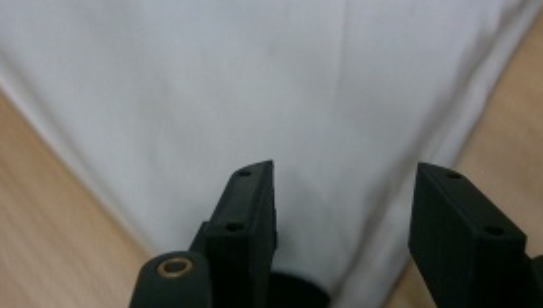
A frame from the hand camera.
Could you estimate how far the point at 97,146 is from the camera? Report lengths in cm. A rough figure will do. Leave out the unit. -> 14
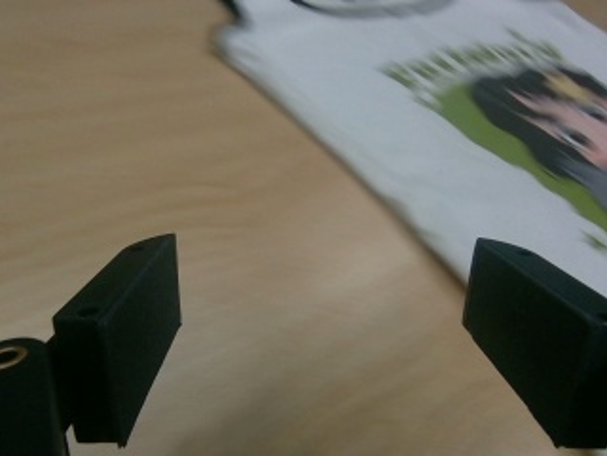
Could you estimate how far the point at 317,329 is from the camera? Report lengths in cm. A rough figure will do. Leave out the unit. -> 16
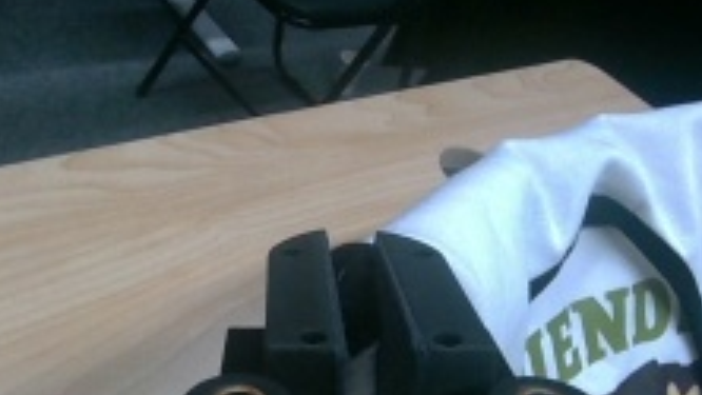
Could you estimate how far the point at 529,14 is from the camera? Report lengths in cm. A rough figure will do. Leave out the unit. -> 122
